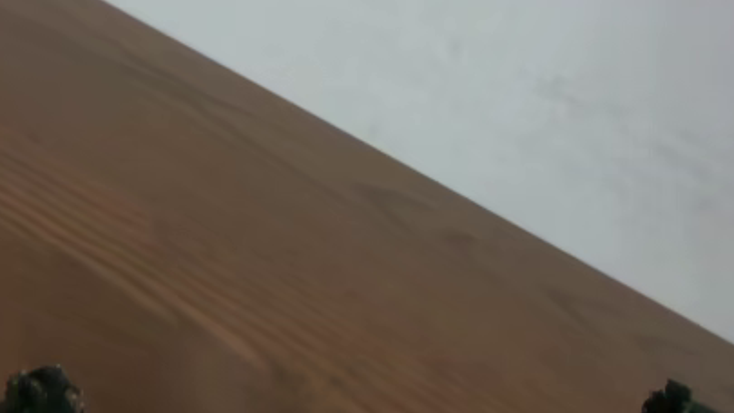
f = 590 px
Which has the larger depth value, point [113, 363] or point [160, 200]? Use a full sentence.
Of the two, point [113, 363] and point [160, 200], the farther is point [160, 200].

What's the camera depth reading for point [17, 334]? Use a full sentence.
As far as I can tell, point [17, 334] is 264 mm from the camera.

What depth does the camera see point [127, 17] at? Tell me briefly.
The distance between the lens and point [127, 17] is 607 mm.

